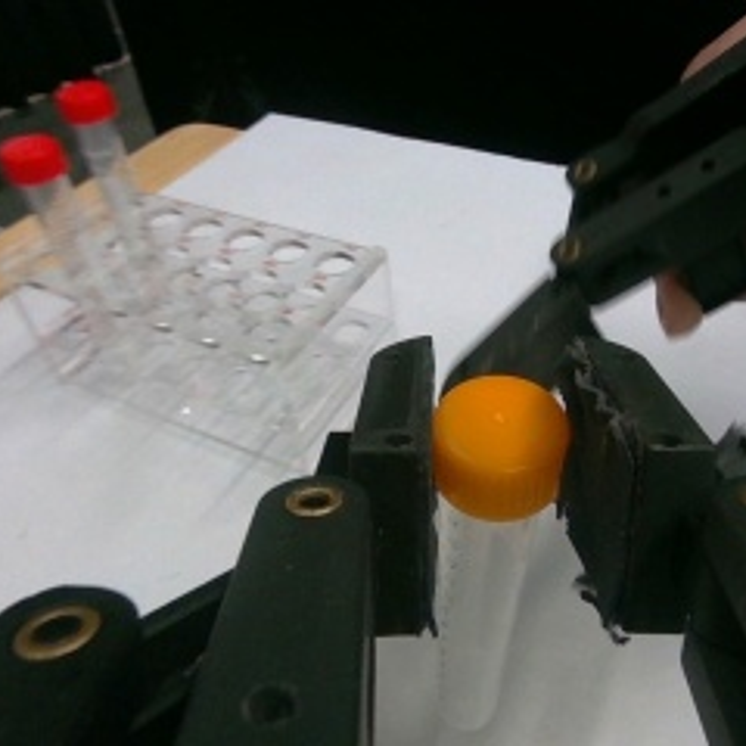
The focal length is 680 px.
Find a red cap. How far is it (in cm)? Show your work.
Location: (29, 153)
Edge pixels: (0, 169), (59, 149)
Size in the image = √((59 − 0)² + (169 − 149)²) = 62 px
True size ≈ 2.2 cm
Depth = focal length × true size / size in the image = 680 × 2.2 / 62 = 24.1 cm
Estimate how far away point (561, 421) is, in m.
0.094
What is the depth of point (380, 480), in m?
0.078
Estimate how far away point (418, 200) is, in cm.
46.1
